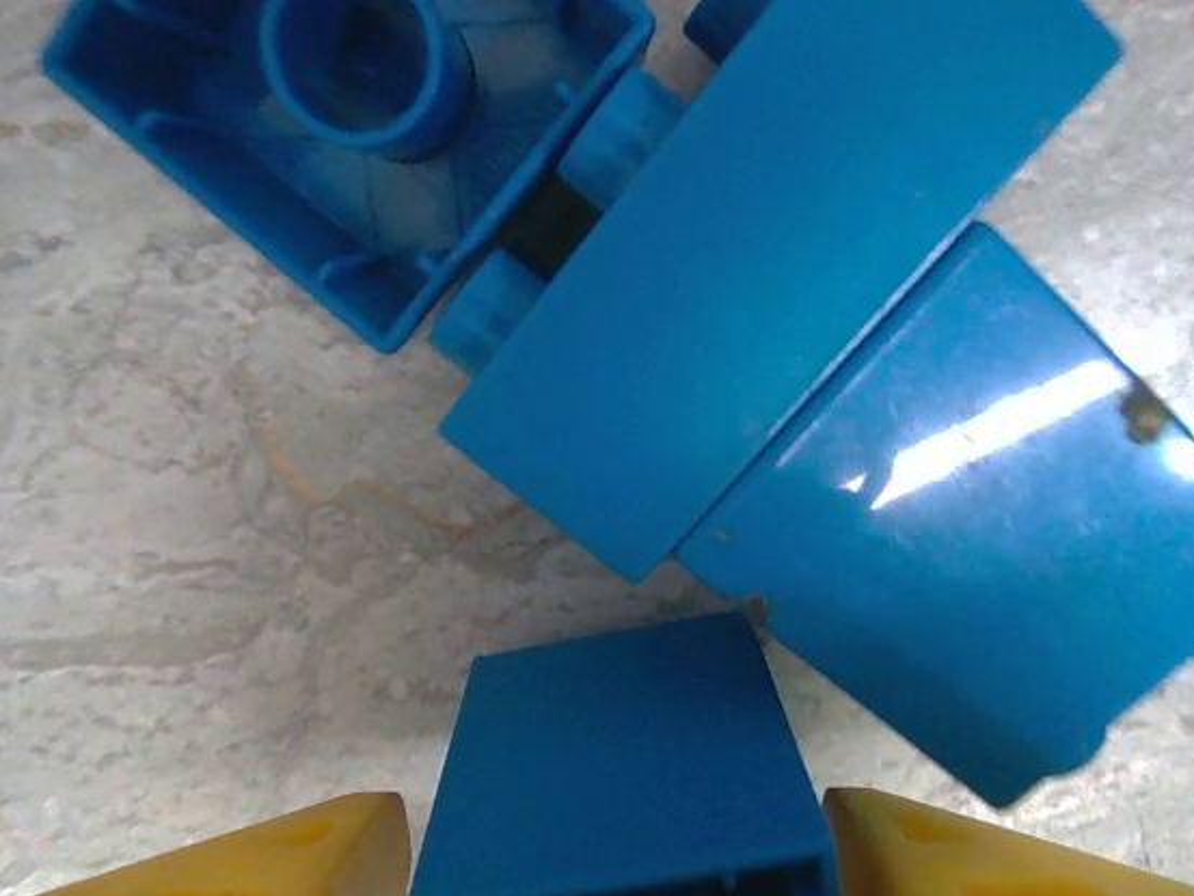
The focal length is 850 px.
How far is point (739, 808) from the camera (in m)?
0.065
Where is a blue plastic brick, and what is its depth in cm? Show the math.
Location: (627, 869)
Edge pixels: (420, 862), (826, 821)
Size in pixels = √((826 − 420)² + (862 − 821)²) = 408 px
True size ≈ 3.1 cm
Distance from the camera = focal length × true size ÷ size in pixels = 850 × 3.1 ÷ 408 = 6.5 cm
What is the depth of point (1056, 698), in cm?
6.7
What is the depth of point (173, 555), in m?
0.098
